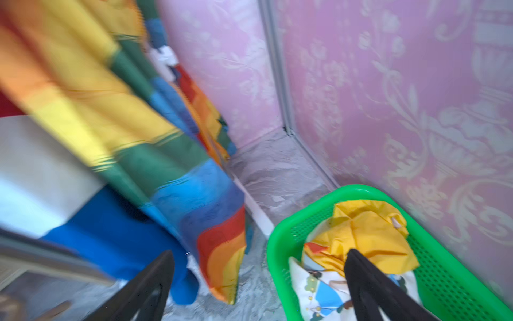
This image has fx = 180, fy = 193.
Image vertical correction to aim the gripper at the green perforated plastic basket seen at [455, 295] = down
sideways offset of the green perforated plastic basket seen at [455, 295] from fingertips = 30.9 centimeters to the right
fingertips to the green perforated plastic basket seen at [455, 295] along approach axis = 10.2 centimeters
